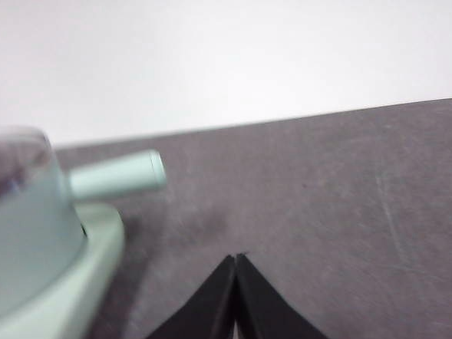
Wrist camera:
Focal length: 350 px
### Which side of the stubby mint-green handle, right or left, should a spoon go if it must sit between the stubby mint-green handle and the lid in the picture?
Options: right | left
left

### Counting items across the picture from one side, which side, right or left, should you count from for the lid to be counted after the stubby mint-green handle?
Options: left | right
right

